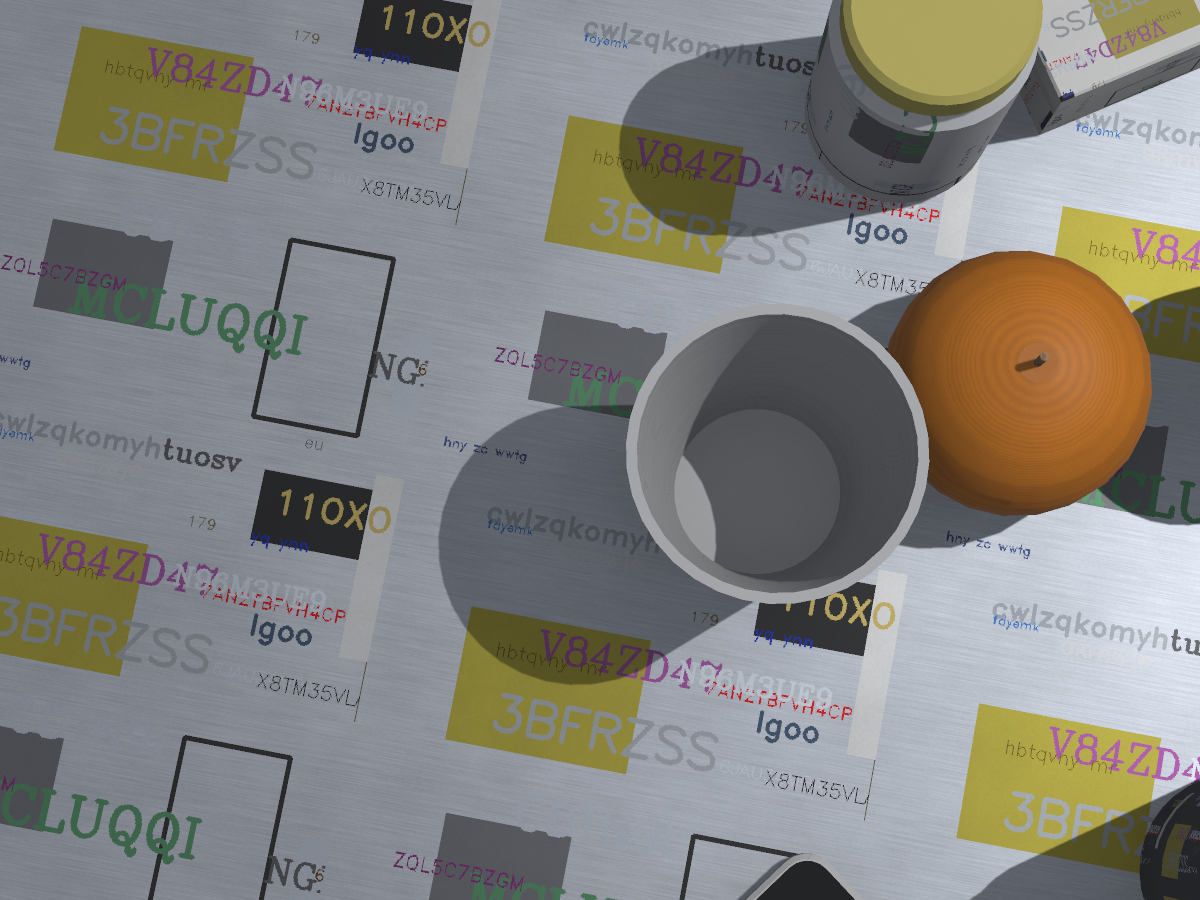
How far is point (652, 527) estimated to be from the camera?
628mm

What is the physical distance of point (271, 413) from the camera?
2.402 ft

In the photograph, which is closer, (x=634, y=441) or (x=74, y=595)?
(x=634, y=441)

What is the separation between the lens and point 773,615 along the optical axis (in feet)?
2.37

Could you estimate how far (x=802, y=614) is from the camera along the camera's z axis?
0.72 meters

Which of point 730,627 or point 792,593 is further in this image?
point 730,627

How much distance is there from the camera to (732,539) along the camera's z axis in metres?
0.72

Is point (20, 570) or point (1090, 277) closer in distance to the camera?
point (1090, 277)

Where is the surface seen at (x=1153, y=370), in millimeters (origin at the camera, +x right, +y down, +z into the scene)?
(177, -25, 732)

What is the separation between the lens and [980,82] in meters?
0.63

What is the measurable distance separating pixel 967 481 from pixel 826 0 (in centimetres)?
17.6

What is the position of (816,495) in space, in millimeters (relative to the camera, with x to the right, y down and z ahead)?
(68, 14, 723)

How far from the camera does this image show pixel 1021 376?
657 mm

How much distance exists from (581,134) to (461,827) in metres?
0.23

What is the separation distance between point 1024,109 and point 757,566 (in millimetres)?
173

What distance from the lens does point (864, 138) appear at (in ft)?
2.22

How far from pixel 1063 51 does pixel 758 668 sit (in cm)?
21.3
